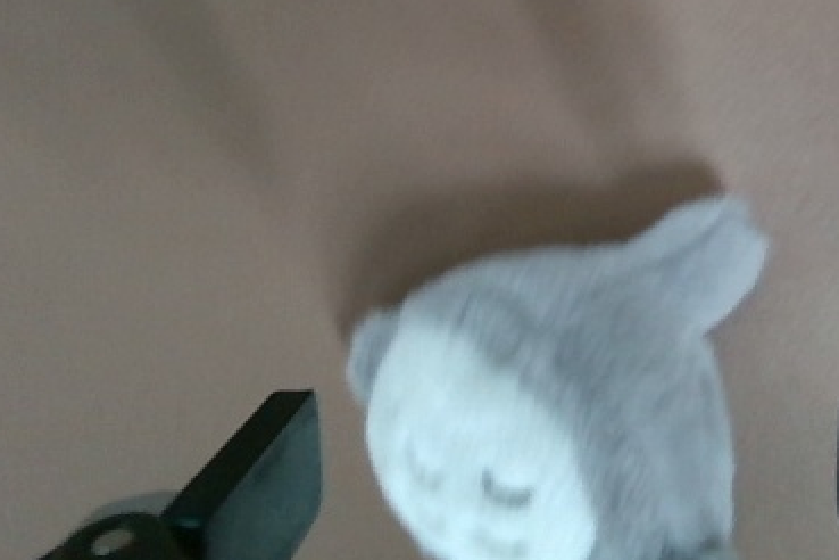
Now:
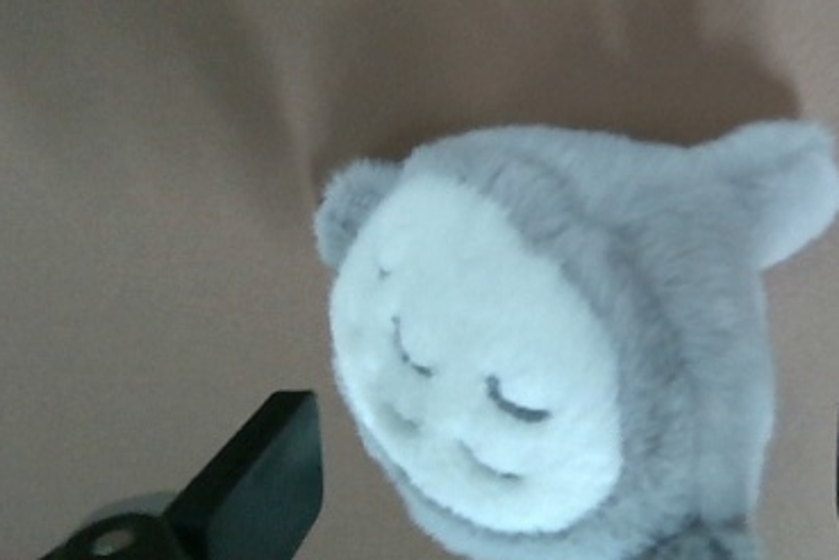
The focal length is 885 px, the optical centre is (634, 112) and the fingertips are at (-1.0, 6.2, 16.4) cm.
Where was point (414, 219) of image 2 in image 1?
[411, 358]
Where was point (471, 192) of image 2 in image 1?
[448, 329]
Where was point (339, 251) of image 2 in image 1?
[367, 391]
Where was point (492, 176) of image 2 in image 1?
[462, 312]
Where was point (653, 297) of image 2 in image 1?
[595, 382]
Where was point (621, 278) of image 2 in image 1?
[567, 375]
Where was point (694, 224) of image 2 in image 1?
[625, 313]
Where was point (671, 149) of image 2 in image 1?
[607, 247]
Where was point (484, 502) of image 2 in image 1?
out of view
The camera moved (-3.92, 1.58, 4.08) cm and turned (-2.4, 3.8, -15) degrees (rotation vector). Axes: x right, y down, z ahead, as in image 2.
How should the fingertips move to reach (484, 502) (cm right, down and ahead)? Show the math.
Same point in image 1: out of view, so can't triangulate
Depth ≈ 14.6 cm
Right of the camera = (x − centre x) × depth ÷ focal length = (484 − 634) × 14.6 ÷ 885 = -2.5 cm
Down from the camera = (y − centre y) × depth ÷ focal length = (502 − 112) × 14.6 ÷ 885 = 6.4 cm
From the fingertips = (right, down, depth) − fingertips = (-2.5, 6.4, 14.6) − (-1.0, 6.2, 16.4) = (-1.5, 0.2, -1.8) cm
Would closing now pinch that exact spot? yes
